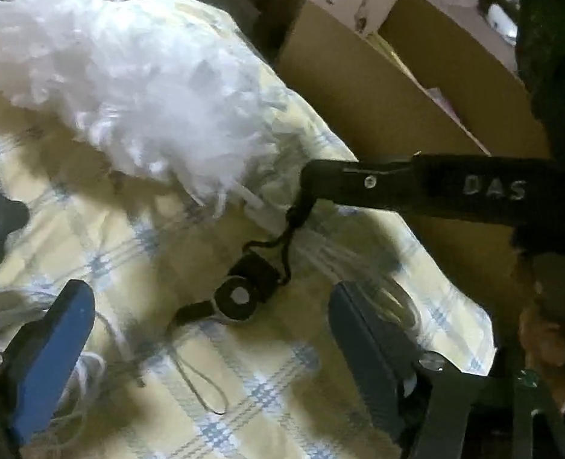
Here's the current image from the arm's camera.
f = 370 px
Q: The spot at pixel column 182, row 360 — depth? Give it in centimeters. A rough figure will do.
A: 16 centimeters.
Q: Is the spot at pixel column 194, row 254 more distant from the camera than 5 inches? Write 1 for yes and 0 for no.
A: 1
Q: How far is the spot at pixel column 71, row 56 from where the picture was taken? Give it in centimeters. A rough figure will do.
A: 14 centimeters.
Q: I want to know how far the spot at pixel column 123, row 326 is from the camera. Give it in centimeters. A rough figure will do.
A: 15 centimeters.
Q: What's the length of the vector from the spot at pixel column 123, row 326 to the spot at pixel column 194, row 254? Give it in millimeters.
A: 51 millimeters.
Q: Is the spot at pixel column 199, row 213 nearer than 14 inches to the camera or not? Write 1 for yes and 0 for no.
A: 1
